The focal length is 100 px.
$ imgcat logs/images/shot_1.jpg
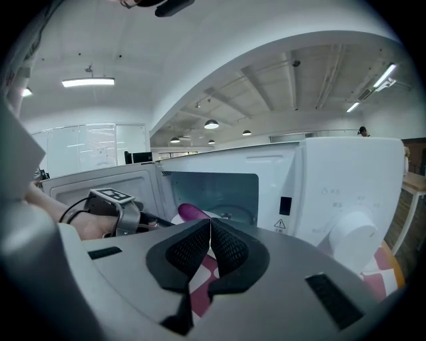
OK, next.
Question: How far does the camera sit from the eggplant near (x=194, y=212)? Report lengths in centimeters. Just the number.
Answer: 24

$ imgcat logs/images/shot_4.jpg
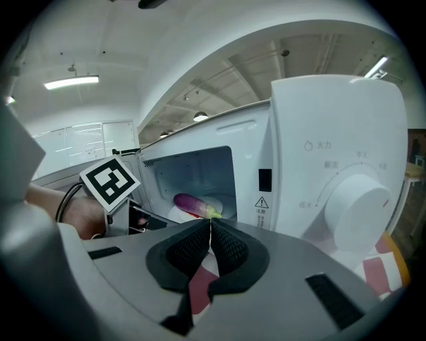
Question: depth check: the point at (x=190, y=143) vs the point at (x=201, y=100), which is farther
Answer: point at (x=201, y=100)

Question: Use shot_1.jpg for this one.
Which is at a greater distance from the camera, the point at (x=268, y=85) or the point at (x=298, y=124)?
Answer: point at (x=298, y=124)

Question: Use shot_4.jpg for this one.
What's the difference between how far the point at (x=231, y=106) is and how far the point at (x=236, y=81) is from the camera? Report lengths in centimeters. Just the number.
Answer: 221

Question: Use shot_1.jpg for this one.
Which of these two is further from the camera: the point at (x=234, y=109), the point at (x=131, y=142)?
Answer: point at (x=234, y=109)

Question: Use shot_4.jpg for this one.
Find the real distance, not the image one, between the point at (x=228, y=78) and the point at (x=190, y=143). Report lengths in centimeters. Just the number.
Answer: 449

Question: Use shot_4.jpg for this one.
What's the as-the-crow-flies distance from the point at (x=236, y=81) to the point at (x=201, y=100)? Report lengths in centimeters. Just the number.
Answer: 188

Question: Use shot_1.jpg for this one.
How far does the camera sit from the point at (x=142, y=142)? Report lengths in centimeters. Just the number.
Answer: 288

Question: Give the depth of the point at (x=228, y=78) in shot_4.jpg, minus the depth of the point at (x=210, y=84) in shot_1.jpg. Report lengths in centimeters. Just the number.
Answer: 172

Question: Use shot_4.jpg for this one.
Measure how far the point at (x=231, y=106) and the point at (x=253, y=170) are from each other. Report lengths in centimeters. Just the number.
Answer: 670

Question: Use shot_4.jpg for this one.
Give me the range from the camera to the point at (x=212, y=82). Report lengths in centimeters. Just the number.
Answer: 315

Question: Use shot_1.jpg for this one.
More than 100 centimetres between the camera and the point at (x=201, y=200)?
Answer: Nope

